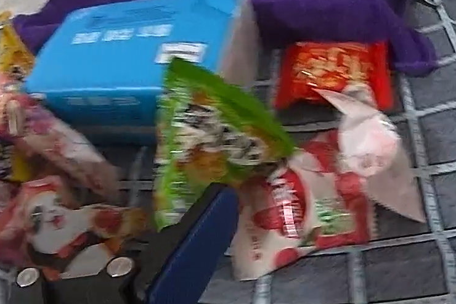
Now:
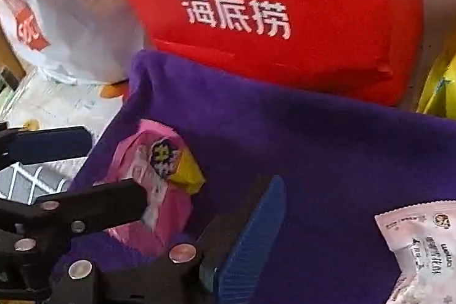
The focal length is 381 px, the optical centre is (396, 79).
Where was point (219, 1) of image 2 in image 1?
out of view
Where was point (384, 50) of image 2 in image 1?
out of view
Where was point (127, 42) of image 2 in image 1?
out of view
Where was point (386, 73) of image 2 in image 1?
out of view
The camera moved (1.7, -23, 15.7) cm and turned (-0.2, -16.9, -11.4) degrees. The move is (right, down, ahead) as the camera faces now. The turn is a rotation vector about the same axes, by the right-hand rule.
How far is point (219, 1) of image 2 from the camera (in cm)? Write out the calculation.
In image 1: out of view, so can't triangulate
Estimated depth ≈ 23.2 cm
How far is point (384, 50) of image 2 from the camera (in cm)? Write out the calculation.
In image 1: out of view, so can't triangulate
Estimated depth ≈ 22.7 cm
